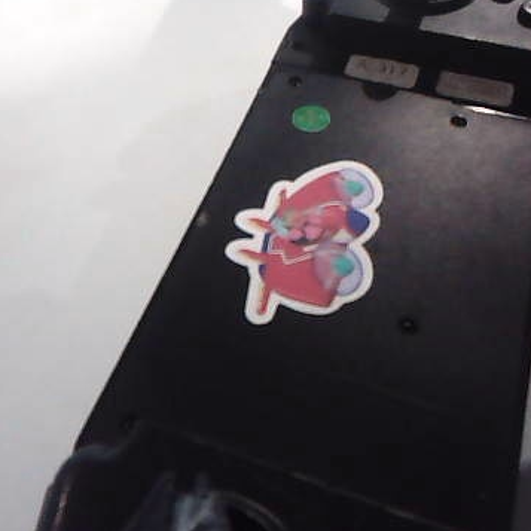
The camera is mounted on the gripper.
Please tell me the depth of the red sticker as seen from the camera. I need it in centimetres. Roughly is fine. 16 cm.
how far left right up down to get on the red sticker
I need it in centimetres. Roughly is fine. 2 cm to the right, 0 cm up.
